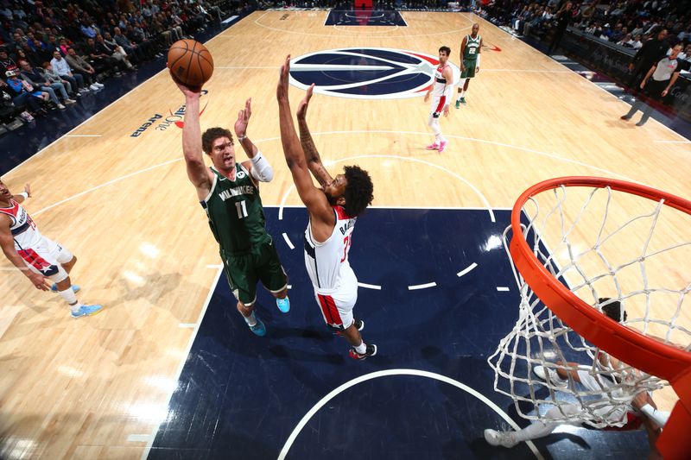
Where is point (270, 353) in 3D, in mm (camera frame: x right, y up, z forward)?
(-770, -1273, 3523)

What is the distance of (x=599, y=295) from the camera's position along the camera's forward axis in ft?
13.5

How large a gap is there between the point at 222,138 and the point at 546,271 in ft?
8.24

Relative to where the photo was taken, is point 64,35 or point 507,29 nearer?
point 64,35

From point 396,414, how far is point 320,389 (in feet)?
2.36

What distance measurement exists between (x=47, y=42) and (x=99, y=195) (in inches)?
286

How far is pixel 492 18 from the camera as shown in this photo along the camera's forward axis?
1950 centimetres

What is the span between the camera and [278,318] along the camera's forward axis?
3.85 m

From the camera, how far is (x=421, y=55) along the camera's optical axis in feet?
40.9

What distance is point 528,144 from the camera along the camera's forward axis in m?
7.23

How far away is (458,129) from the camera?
25.6 feet

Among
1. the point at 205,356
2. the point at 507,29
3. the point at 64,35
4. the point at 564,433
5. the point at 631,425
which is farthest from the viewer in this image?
the point at 507,29

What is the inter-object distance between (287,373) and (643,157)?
7.93 m

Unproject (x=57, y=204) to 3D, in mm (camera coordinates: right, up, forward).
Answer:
(-4698, 423, 5574)

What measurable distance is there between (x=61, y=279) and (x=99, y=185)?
9.83ft

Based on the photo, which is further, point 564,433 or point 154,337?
point 154,337

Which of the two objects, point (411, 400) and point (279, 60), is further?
point (279, 60)

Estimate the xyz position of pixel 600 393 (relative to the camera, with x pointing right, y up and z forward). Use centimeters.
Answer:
(175, -112, 234)

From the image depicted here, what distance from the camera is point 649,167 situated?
6.50 metres

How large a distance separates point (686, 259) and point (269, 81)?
10.2 m

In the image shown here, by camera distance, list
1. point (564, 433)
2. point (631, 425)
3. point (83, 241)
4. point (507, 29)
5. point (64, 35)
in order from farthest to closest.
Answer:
point (507, 29), point (64, 35), point (83, 241), point (564, 433), point (631, 425)

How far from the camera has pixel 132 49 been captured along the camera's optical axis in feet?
38.4

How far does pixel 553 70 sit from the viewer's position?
1159 cm
